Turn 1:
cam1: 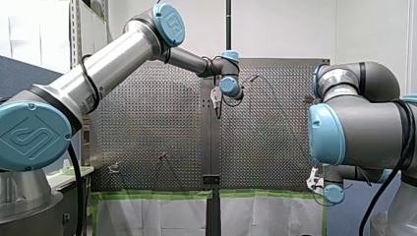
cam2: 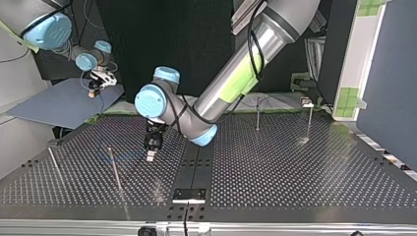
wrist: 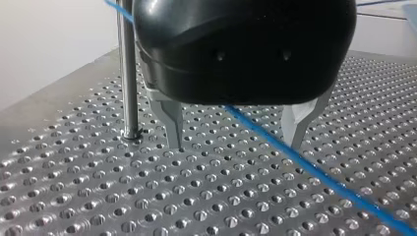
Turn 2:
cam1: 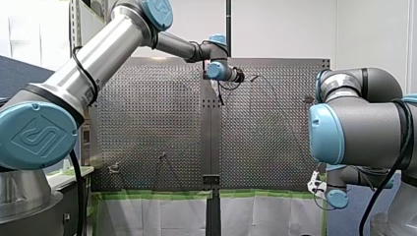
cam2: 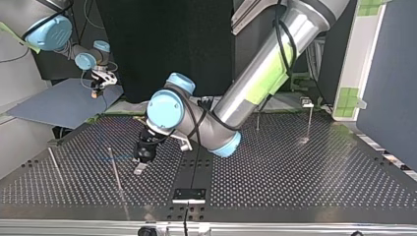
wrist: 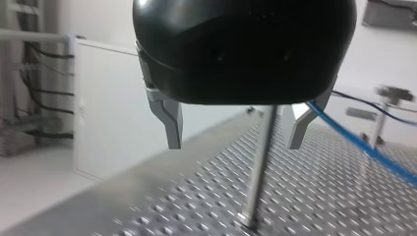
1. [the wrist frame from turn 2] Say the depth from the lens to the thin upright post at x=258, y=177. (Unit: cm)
approx. 23.0 cm
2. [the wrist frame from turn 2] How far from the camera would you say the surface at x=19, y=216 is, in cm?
approx. 124.1 cm
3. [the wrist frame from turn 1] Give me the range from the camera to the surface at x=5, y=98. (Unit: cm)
approx. 146.4 cm
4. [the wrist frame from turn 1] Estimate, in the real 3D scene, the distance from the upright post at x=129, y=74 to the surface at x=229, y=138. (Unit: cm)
approx. 10.8 cm
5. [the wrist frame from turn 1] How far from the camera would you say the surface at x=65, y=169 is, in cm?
approx. 22.2 cm
